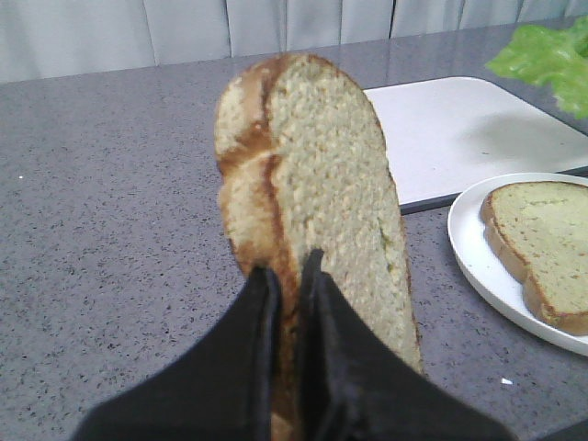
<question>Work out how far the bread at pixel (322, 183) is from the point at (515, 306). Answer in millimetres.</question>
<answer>198 mm</answer>
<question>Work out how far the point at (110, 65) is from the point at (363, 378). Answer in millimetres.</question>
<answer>695 mm</answer>
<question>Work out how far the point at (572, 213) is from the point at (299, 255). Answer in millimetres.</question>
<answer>307 mm</answer>
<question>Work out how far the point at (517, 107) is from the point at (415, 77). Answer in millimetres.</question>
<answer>149 mm</answer>
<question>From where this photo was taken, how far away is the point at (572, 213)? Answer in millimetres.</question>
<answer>343 mm</answer>
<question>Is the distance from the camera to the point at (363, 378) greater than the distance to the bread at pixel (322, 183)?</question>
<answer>No</answer>
